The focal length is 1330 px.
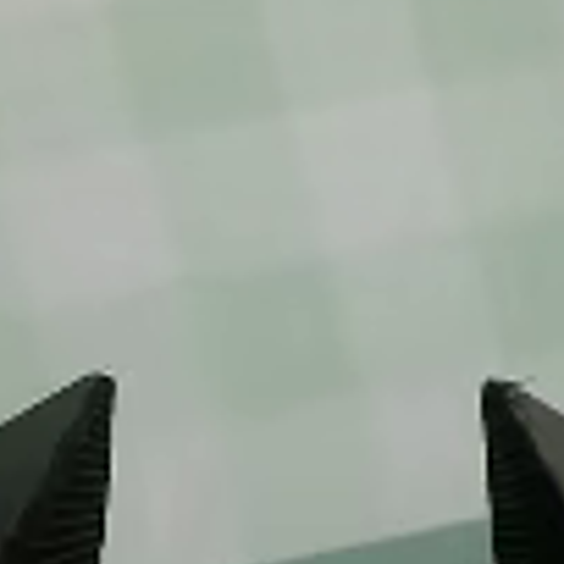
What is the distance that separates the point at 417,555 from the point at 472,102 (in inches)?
4.82

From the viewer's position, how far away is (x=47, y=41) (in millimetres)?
350

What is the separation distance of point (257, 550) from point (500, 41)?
0.494 ft

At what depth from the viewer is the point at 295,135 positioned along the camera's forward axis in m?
0.353

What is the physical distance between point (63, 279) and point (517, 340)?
12.2cm

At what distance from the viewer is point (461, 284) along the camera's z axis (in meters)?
0.356

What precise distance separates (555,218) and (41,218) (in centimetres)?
13.7

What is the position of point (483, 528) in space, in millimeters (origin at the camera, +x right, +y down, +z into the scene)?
(54, 66, 357)

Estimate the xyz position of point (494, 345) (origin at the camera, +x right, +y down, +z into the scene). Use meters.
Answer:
(0.057, 0.017, 0.357)

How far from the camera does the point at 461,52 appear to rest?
355mm

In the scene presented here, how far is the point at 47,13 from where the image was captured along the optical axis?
349 millimetres

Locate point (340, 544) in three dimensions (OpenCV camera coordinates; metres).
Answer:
(0.015, 0.070, 0.356)

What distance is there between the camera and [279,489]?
1.165 feet

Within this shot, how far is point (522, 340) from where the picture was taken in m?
0.357

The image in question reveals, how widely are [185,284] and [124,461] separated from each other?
0.161ft

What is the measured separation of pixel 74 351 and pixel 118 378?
1.4cm

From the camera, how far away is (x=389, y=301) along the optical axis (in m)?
0.355

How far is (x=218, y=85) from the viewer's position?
35.2 cm
